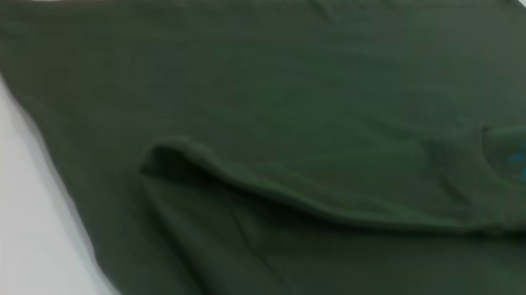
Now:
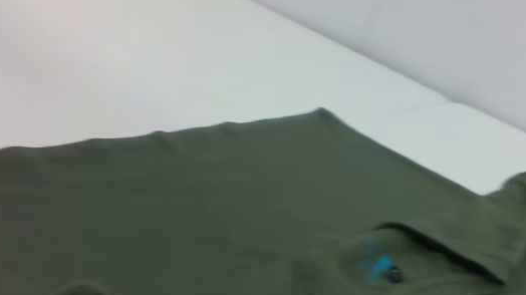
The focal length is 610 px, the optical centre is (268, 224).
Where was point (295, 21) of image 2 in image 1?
out of view
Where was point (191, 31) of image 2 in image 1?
out of view
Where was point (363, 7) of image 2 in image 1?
out of view
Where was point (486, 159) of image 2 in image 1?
out of view
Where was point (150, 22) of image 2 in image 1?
out of view
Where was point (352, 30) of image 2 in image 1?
out of view
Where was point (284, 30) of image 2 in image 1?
out of view
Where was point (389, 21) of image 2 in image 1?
out of view
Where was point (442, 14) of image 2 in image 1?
out of view
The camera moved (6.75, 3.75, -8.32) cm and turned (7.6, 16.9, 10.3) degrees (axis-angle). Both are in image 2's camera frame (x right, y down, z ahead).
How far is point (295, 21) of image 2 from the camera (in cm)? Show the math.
In image 1: out of view, so can't triangulate
Depth by eye ≈ 113.2 cm
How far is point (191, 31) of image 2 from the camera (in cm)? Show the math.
In image 1: out of view, so can't triangulate
Depth by eye ≈ 88.9 cm
